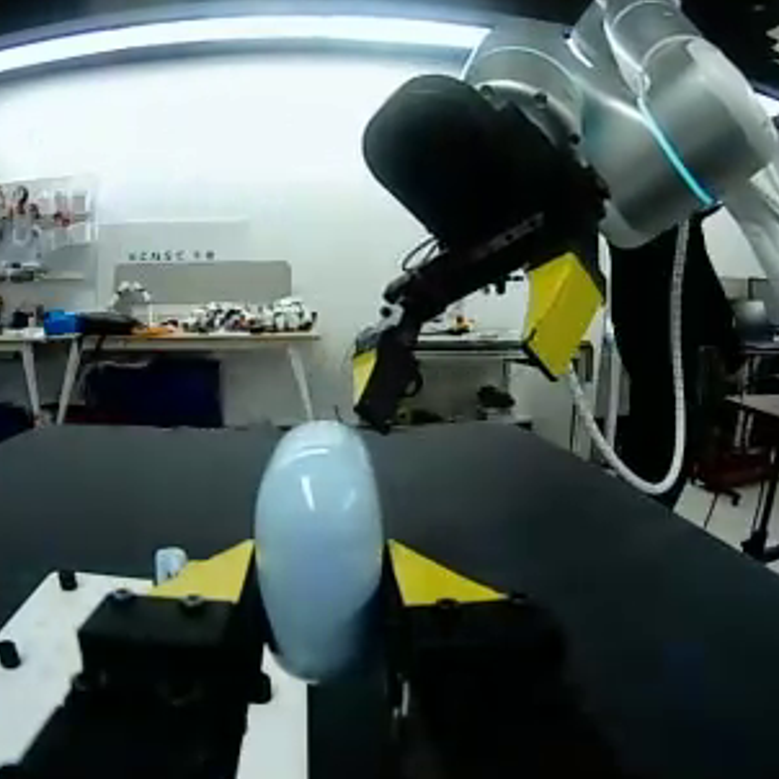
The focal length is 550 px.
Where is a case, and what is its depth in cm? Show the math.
Pixel: (318, 558)
Edges: (256, 552), (383, 552)
Span in the image = 383 - 256 = 127 px
True span ≈ 2.5 cm
Distance from the camera = focal length * true span / span in the image = 550 * 2.5 / 127 = 10.8 cm
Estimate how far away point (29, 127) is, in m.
3.05
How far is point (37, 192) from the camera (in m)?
3.03
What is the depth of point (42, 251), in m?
3.05
